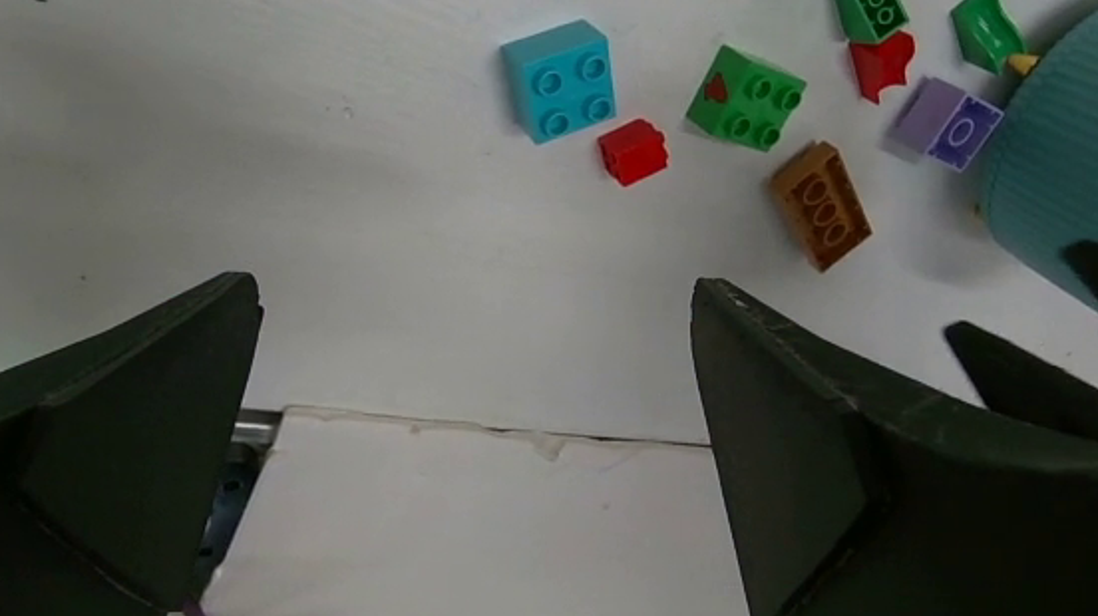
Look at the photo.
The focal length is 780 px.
Q1. Can you estimate how wide the blue brick at x=555, y=68 actually is (mm)? Number only.
A1. 35

Q2. hey which is further back, the purple brick at x=947, y=124 or the blue brick at x=555, y=68
A2. purple brick

Q3. how far the blue brick at x=555, y=68 from the teal divided bowl at x=1067, y=154
(Unit: mm) Number only.
A3. 234

